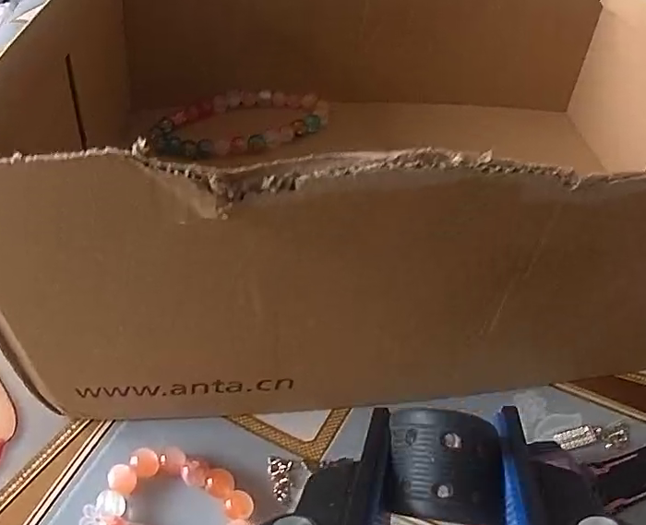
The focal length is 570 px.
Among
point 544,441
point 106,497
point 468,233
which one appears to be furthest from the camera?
point 544,441

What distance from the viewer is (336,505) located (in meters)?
0.088

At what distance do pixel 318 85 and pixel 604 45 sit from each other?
184 millimetres

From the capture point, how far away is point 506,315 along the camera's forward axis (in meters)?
0.171

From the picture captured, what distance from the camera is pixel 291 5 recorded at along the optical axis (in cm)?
30.6

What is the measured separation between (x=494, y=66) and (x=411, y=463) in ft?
1.009

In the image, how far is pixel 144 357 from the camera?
0.552 ft

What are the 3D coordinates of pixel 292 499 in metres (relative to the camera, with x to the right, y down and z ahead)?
(-0.013, 0.079, 0.178)

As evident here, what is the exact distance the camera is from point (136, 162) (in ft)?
0.380

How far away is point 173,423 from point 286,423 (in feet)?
0.138

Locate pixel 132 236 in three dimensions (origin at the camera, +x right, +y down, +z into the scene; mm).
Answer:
(-46, -6, 131)

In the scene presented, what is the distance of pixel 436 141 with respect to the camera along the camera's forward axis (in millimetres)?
327

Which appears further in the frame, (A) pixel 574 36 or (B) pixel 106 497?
(A) pixel 574 36

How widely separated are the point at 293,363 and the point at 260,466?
0.041m

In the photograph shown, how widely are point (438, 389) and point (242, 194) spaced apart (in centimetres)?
11.6

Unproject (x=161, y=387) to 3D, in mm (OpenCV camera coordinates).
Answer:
(-55, 40, 181)

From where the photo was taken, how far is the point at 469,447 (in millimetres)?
96

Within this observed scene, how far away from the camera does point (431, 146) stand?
0.323 meters

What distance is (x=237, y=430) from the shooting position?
19.6 cm

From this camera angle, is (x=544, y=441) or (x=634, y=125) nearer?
(x=544, y=441)

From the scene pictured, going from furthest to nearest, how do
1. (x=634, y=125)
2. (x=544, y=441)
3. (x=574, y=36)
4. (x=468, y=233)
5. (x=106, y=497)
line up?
(x=574, y=36)
(x=634, y=125)
(x=544, y=441)
(x=106, y=497)
(x=468, y=233)

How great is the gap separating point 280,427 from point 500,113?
26.0 cm
